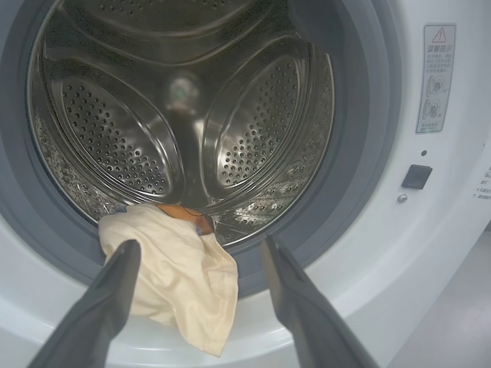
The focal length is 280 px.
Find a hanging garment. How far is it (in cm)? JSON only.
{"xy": [180, 282], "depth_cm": 27.7}
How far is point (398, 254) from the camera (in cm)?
28.9
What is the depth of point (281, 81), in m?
0.559
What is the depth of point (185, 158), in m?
0.592
